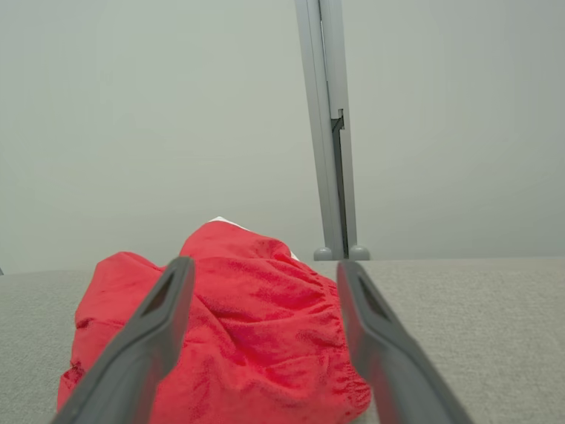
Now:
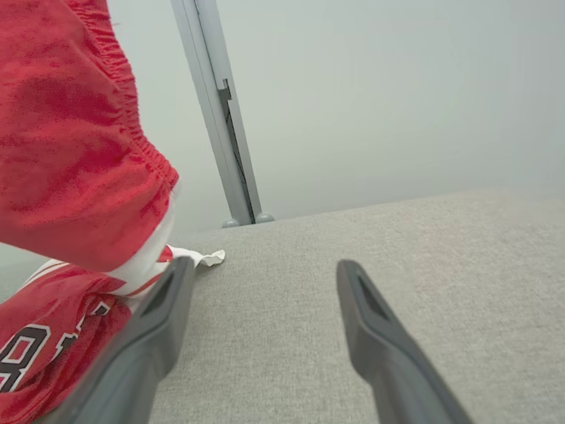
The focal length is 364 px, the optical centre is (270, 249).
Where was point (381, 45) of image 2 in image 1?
[515, 84]
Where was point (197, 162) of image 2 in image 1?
[299, 187]
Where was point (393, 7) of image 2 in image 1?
[534, 46]
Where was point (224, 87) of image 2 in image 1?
[338, 116]
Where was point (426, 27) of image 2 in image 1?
out of view
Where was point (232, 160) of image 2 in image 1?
[335, 188]
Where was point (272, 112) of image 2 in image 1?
[385, 144]
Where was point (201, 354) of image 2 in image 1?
hidden
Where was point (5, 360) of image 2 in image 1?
hidden
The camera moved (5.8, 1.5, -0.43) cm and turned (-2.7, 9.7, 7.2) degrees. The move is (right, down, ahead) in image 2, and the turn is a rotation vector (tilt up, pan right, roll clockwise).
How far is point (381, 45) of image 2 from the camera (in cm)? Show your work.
In image 1: (515, 84)
Lens distortion: too large to triangulate
Depth ≈ 55.8 cm
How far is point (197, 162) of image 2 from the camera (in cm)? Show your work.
In image 1: (299, 187)
Lens distortion: small
Without the rotation = (299, 187) rotated by (2.7, -9.7, -7.2) degrees = (228, 170)
Disparity in x = 228 - 197 = 31 px
Pixels from centre = 228 - 270 = -42 px
Depth = (focal length × move right - pixels from centre × move ahead) / disparity = (364 × 5.8 - (-42) × (-0.43)) / 31 = (2111.2 - 18.06) / 31 = 2093.14 / 31 = 67.5 cm
